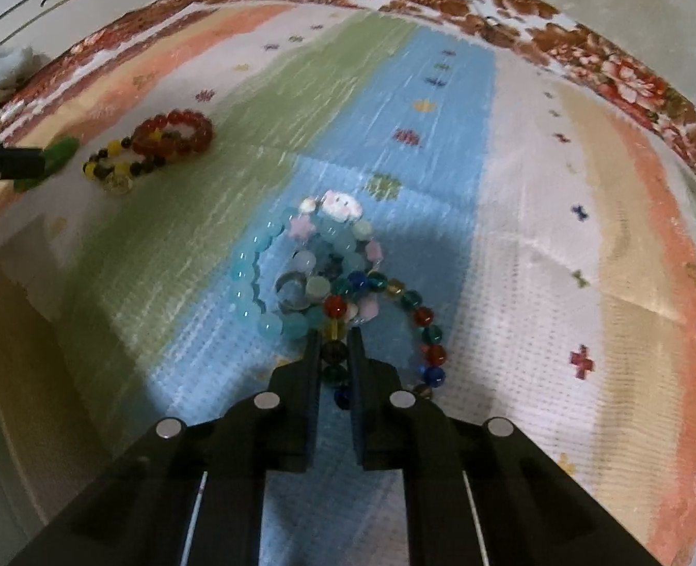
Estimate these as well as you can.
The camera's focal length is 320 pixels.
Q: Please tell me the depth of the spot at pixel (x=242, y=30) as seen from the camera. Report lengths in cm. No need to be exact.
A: Roughly 33 cm.
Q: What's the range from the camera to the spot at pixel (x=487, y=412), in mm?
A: It's roughly 125 mm from the lens.
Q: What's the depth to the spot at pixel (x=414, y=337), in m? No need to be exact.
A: Roughly 0.14 m from the viewpoint.
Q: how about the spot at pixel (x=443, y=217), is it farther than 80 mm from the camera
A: yes
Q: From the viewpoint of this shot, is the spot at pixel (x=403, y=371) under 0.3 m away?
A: yes
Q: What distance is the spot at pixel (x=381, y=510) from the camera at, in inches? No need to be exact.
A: Roughly 4 in.
